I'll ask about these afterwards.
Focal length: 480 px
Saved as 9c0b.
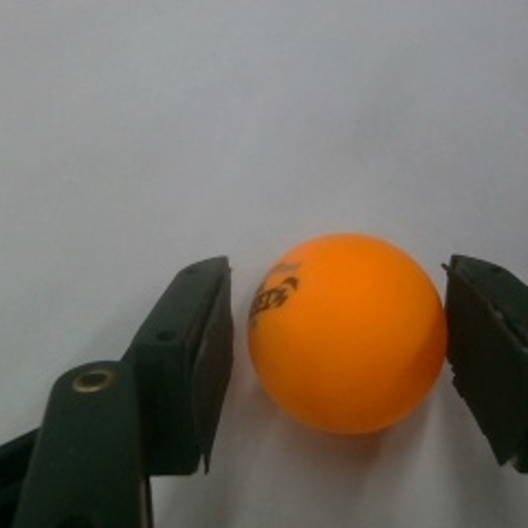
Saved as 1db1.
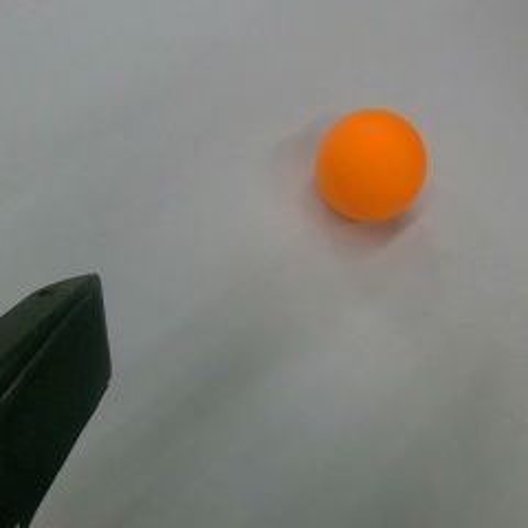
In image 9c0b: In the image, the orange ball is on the right.
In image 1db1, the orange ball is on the right.
